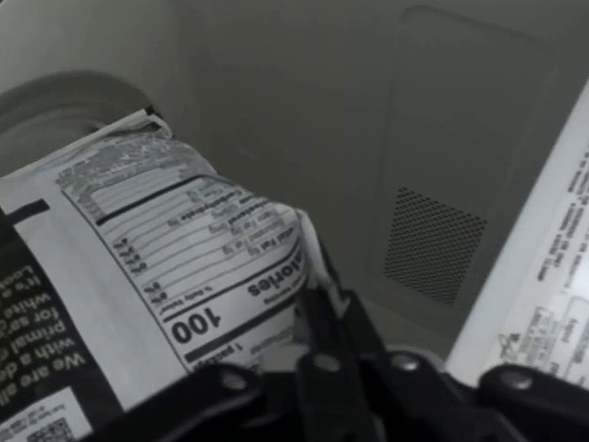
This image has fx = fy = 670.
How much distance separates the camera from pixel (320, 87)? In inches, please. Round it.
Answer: 15 inches
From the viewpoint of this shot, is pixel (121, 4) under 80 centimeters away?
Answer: yep
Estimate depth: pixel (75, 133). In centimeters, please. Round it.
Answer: 35 centimeters
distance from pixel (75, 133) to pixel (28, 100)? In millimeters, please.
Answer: 45 millimeters
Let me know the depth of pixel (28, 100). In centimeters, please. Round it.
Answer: 30 centimeters
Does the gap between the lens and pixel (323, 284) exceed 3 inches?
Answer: yep
